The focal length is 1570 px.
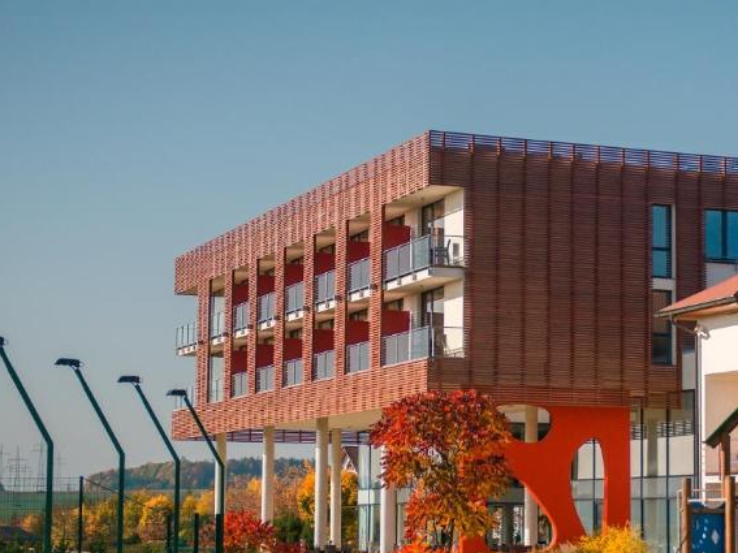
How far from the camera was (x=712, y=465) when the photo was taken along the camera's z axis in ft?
148

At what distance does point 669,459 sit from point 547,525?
5849 mm

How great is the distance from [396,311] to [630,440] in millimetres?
9071

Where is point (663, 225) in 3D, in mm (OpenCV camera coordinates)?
(9379, -1632, 49599)

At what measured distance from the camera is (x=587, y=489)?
168 feet

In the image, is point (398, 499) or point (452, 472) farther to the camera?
point (398, 499)

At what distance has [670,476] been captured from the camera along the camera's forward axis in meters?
49.2

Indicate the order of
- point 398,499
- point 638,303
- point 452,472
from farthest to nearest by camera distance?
point 398,499
point 638,303
point 452,472

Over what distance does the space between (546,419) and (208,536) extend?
1708 cm

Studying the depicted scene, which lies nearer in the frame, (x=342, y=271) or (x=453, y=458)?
(x=453, y=458)

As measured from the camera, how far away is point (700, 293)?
45.9m

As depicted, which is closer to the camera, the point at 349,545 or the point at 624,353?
the point at 624,353

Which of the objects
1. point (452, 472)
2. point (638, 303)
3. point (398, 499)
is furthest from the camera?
point (398, 499)

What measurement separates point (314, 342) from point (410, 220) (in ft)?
25.1

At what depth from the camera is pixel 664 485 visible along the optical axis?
161 feet

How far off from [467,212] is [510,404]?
5989 millimetres

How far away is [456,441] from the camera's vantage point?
4103cm

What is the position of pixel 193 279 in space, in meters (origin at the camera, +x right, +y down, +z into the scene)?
(-7.86, 0.13, 71.14)

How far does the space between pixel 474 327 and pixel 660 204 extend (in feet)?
25.0

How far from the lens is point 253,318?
63.2 meters

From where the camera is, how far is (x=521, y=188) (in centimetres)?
4805

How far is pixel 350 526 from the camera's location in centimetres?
7332

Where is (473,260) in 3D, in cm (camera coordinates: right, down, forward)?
(314, -47, 4726)
